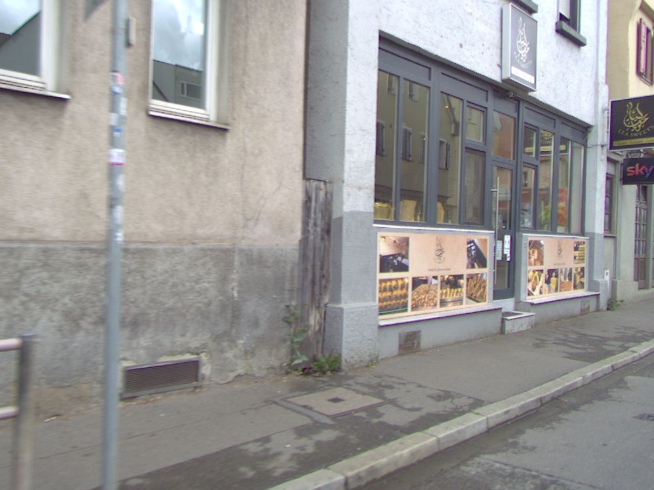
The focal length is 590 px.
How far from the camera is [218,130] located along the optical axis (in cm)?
514

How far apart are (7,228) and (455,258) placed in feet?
20.0

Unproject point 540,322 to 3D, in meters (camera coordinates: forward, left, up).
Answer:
(10.26, -3.38, -1.21)

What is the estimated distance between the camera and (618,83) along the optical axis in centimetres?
1399

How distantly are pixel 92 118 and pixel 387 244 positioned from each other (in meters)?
3.96

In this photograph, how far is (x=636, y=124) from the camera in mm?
12475

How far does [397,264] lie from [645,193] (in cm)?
1094

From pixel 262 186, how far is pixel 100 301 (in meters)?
1.94

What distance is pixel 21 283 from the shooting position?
3.84 metres

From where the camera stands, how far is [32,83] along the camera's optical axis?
13.2 ft

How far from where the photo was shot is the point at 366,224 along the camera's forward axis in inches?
262

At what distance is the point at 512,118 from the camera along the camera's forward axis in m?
10.8

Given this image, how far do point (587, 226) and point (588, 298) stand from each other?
5.14 feet

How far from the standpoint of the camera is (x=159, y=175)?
4.70 metres

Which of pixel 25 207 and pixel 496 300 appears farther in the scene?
pixel 496 300

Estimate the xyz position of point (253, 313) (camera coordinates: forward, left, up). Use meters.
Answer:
(5.47, 0.70, -0.62)

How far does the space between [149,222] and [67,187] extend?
749 mm

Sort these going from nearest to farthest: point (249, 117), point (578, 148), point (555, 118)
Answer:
point (249, 117), point (555, 118), point (578, 148)

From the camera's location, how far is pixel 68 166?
4096 mm

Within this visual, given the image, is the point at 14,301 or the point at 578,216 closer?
the point at 14,301

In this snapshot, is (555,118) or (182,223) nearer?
(182,223)

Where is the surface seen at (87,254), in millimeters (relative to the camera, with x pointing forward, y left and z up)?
(4206, 1794, -70)

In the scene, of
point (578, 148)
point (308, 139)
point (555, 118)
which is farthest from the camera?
point (578, 148)
